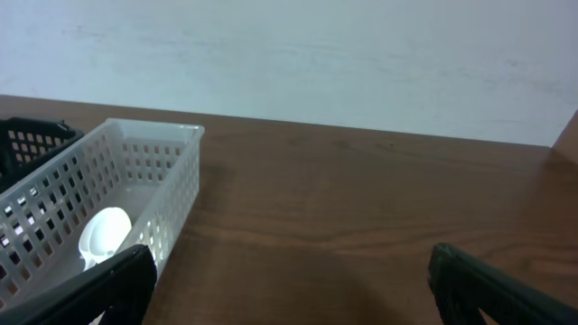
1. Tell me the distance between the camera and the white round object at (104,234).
0.299 m.
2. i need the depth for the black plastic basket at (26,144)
0.349 m.
